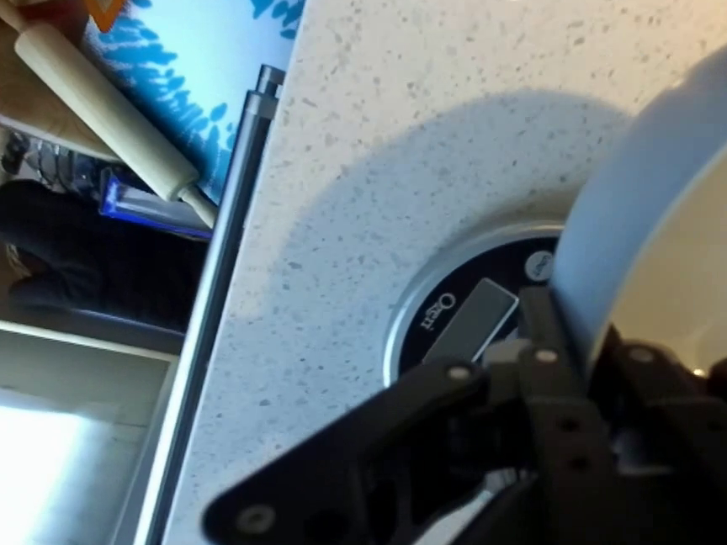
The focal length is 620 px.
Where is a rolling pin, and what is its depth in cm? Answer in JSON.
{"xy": [102, 113], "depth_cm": 79.6}
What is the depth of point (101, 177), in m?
0.863
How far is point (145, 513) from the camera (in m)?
0.422
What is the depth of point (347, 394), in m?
0.321
